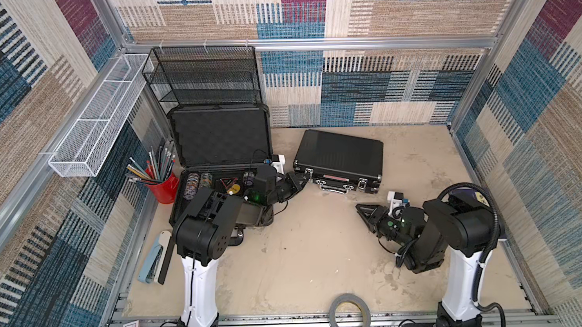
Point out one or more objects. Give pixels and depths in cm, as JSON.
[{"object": "bundle of coloured pencils", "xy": [155, 170], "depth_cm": 97.7}, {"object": "black wire mesh shelf", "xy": [184, 76], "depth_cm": 106.9}, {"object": "black red dealer card", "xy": [227, 182], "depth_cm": 104.4}, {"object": "mixed colour chip stack", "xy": [190, 186], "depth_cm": 100.5}, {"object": "grey tape roll", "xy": [346, 297], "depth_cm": 79.6}, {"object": "white wire mesh basket", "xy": [84, 152], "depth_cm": 71.4}]
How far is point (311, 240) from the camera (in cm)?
93.5
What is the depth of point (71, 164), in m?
0.686
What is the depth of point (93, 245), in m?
0.812
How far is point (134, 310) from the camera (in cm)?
81.5
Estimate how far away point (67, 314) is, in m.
0.721
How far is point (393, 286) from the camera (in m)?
0.840
